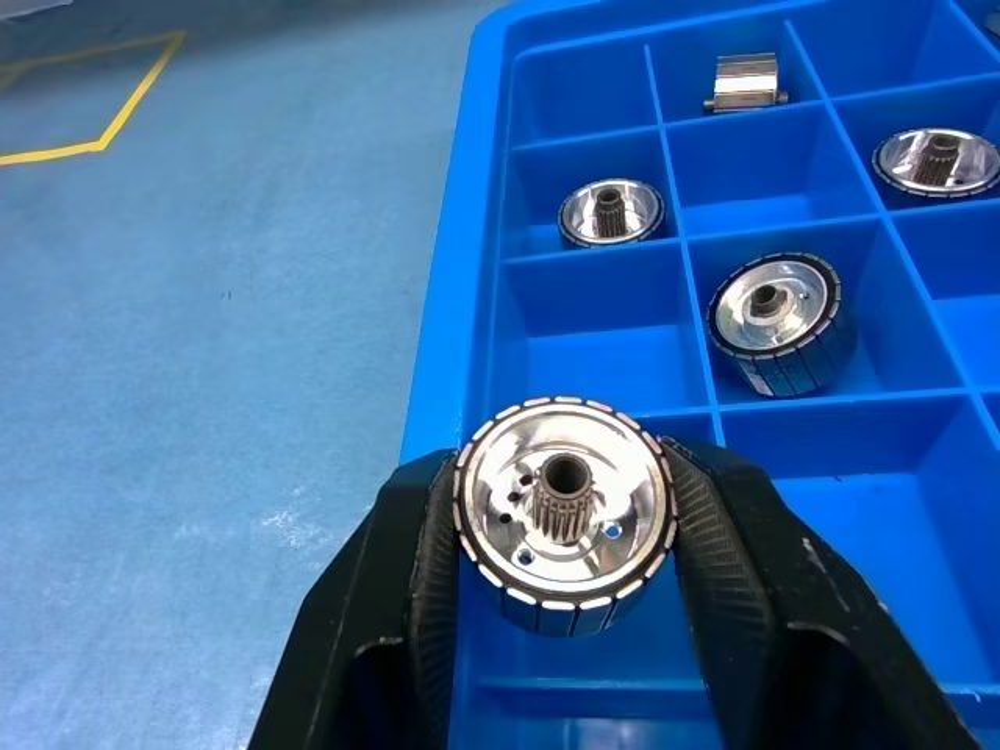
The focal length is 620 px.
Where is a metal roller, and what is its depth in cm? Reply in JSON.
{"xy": [564, 485], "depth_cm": 10.3}
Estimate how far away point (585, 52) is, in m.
0.217
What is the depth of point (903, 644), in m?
0.061
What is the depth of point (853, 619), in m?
0.063
